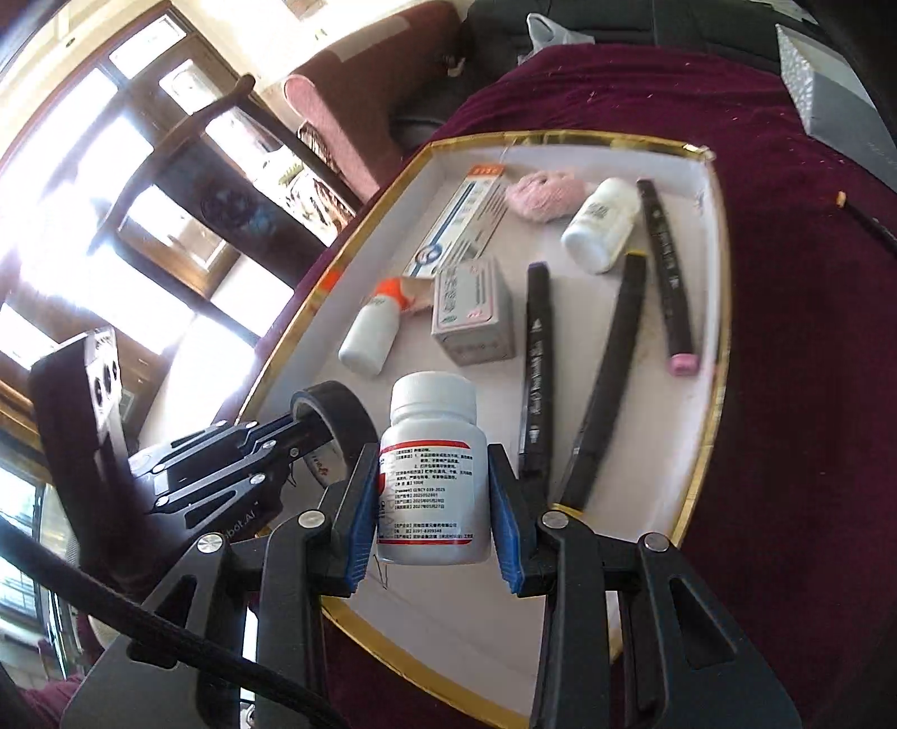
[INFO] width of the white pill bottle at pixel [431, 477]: 3 cm.
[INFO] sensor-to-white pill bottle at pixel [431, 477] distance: 9 cm.
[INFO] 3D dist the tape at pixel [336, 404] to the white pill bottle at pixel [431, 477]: 7 cm.
